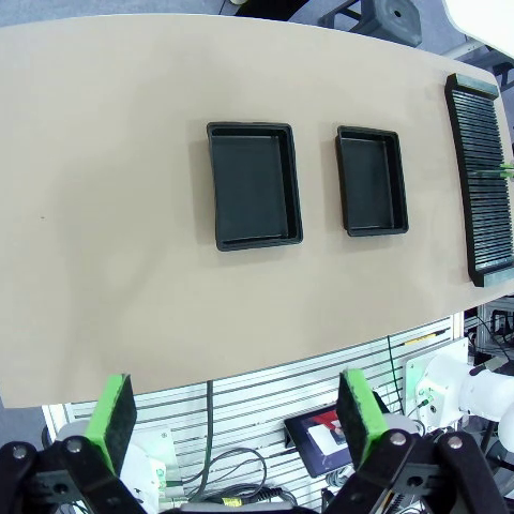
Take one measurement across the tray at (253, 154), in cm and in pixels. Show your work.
Real size ≈ 12.7 cm
Edges: (214, 187), (295, 180)
Size in the image = √((295 − 214)² + (187 − 180)²) = 81 px
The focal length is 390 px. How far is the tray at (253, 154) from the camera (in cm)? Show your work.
Depth = focal length × real size ÷ size in the image = 390 × 12.7 ÷ 81 = 61.1 cm
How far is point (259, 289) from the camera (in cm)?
60.4
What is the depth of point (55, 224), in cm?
50.2
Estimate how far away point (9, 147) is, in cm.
47.4
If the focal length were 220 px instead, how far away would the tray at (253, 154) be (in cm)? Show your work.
Depth = focal length × real size ÷ size in the image = 220 × 12.7 ÷ 81 = 34.5 cm
